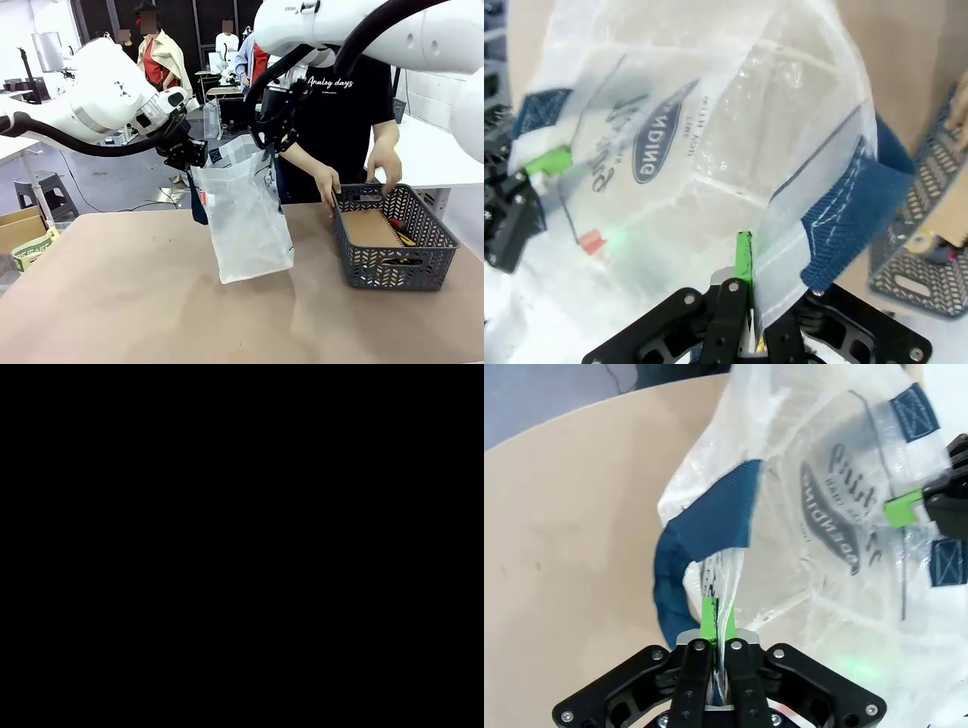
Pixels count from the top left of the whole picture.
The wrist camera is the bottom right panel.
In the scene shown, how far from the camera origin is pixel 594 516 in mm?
346

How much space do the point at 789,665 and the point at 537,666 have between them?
0.39 metres

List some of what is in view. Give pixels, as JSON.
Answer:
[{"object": "navy strap", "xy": [711, 519]}]

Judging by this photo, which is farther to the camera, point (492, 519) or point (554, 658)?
point (554, 658)

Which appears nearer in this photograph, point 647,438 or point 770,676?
point 770,676

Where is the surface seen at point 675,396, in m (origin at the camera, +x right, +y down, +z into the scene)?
(-0.080, -0.244, 0.384)

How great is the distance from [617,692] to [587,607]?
0.991 feet

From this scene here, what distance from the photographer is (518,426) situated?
36.11 inches

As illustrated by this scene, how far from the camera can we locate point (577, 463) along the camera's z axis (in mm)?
332

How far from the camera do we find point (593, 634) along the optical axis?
34.6 centimetres

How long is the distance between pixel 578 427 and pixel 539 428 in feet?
0.21

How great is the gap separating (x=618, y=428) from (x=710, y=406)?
0.510 feet

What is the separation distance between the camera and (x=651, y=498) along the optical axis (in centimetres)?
37.7

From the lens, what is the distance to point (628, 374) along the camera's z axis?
1103 millimetres

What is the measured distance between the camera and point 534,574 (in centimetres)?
31.2

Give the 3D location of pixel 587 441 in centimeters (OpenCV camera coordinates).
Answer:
(-19.7, -15.4, 33.7)

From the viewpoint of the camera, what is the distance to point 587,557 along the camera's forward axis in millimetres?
343

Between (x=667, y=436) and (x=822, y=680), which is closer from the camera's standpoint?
(x=822, y=680)
